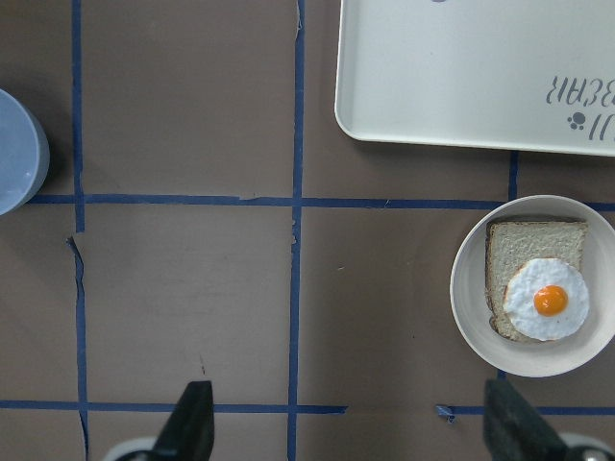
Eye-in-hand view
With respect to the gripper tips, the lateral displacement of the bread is 206 mm right.
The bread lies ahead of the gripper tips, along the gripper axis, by 324 mm.
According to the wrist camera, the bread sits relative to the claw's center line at 10 mm up.
